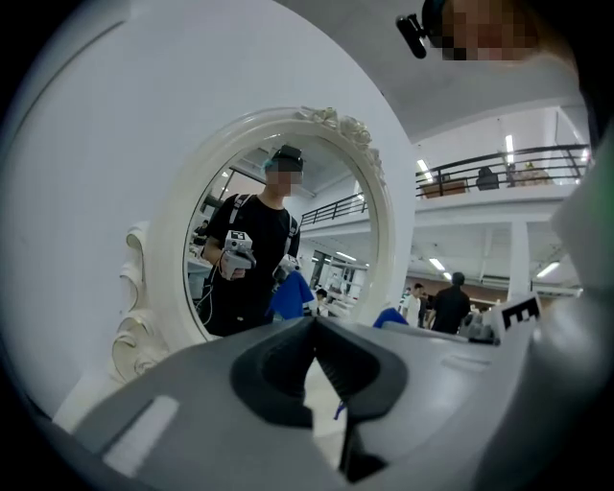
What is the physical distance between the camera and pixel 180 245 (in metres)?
0.18

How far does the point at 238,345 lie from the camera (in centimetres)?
6.1

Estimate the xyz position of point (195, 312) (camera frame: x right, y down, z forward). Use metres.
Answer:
(-0.198, 0.114, 0.199)

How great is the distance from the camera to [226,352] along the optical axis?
5.4cm

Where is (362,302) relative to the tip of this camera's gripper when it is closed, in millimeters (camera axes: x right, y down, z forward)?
(145, 113, 286)

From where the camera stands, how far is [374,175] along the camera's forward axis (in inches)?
14.25

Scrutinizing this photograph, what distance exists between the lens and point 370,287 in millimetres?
400

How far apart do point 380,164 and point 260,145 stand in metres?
0.31

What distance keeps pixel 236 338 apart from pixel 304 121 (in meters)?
0.37

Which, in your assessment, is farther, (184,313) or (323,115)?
(323,115)

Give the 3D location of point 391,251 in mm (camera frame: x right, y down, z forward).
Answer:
(242, 17, 395)

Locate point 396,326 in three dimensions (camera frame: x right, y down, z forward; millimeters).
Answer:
(100, 93, 140)

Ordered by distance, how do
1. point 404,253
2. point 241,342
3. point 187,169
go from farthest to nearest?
point 404,253 → point 187,169 → point 241,342

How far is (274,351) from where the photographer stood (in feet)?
0.21

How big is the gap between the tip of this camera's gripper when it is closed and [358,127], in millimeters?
416

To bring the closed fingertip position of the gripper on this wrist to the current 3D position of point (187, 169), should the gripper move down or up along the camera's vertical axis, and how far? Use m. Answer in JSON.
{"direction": "up", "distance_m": 0.166}

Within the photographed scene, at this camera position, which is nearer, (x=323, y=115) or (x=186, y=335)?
(x=186, y=335)

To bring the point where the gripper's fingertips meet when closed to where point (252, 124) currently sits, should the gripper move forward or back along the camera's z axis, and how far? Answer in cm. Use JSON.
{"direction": "forward", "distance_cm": 9.0}

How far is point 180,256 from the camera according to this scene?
7.07 inches

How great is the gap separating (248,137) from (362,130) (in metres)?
0.28

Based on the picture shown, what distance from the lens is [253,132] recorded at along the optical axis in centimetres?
20.6

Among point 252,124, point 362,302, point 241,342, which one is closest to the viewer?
point 241,342

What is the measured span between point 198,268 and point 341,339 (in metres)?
2.21

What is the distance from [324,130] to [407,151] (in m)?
0.61

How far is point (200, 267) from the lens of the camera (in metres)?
1.68

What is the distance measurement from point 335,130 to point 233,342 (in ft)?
1.34

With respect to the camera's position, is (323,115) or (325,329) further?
(323,115)
